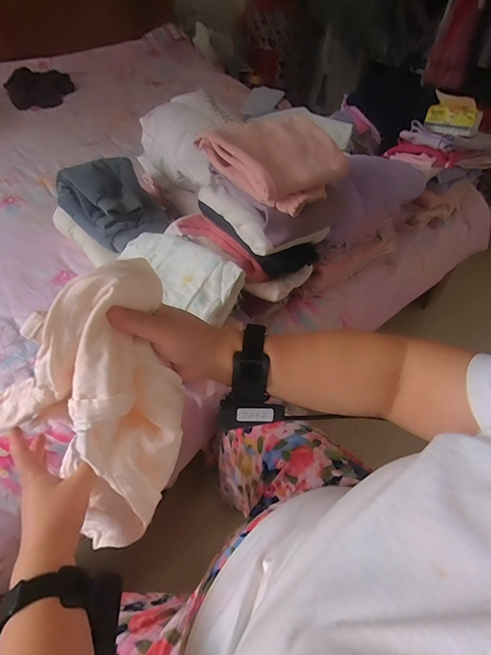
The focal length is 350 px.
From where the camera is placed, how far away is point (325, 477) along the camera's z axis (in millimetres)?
483

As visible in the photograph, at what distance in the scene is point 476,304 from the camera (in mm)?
1781

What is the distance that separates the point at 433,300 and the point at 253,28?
1.983m

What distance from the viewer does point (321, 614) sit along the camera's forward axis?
0.644 feet

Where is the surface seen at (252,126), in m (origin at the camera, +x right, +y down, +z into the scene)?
(0.013, -0.341, 0.601)

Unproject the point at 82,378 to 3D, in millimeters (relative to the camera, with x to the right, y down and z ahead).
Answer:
(-136, 43, 294)

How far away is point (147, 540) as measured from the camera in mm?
951

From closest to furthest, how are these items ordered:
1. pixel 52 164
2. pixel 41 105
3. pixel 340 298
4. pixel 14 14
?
pixel 340 298 → pixel 52 164 → pixel 41 105 → pixel 14 14

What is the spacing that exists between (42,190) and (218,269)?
0.867m

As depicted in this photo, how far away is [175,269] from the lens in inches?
25.13

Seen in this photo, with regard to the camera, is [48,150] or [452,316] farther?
[452,316]

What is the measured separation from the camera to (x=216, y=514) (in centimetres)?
101.4

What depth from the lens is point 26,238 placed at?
3.047 ft

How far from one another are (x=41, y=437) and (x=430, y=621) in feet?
1.471

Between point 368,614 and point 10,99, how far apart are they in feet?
6.753

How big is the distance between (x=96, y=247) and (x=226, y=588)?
2.379 ft

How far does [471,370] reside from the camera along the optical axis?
28.8 cm

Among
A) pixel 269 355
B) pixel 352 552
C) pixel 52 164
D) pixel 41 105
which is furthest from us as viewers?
pixel 41 105

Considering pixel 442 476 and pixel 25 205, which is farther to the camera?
pixel 25 205

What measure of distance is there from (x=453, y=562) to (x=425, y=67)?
2333 millimetres

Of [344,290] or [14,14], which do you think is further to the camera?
[14,14]

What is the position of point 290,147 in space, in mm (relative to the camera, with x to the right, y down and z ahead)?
(75, -304, 597)

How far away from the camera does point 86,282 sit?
292 mm
